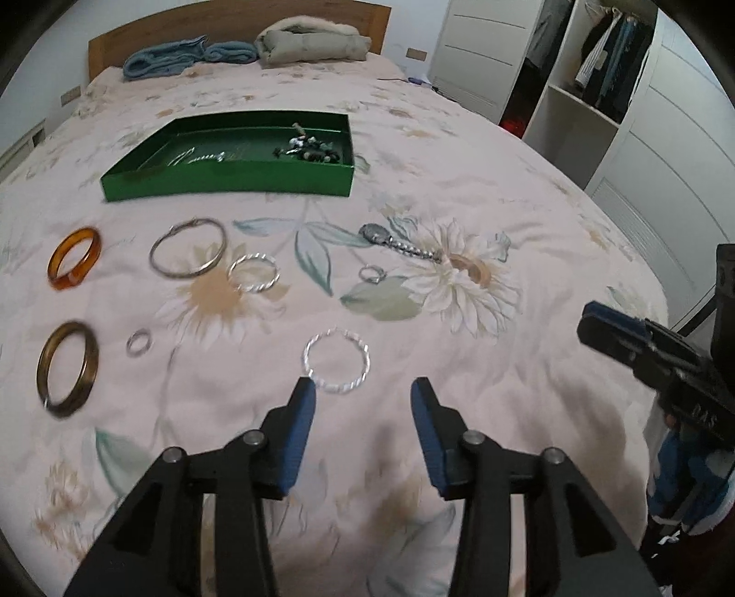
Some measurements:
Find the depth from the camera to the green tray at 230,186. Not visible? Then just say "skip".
Somewhere near 24.0 centimeters.

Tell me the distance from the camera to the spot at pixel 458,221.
Looks like 28.0 centimeters.

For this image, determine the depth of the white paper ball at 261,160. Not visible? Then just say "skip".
skip

